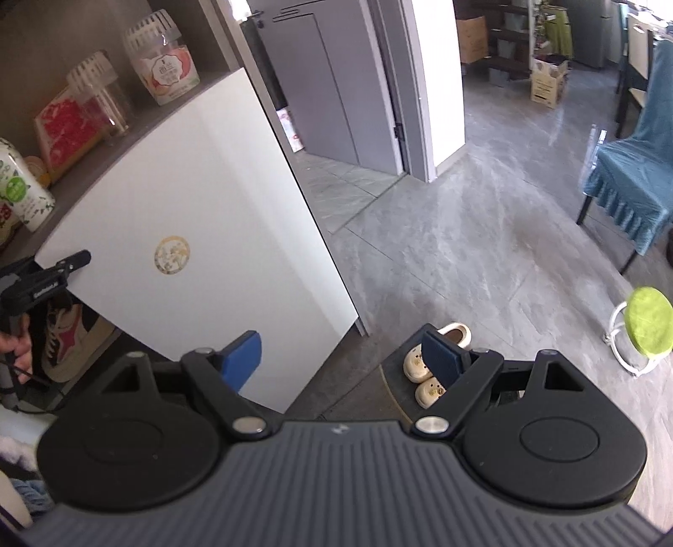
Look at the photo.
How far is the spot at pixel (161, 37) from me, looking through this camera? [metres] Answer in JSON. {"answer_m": 0.300}
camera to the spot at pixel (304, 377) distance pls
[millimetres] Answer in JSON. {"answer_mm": 945}
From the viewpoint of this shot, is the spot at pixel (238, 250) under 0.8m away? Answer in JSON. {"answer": true}
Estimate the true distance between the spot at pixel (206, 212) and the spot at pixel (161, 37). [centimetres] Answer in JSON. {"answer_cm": 29.7}
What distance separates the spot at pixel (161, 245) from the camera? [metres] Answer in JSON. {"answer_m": 0.442}
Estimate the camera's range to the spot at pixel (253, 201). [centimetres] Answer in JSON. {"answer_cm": 52.8}
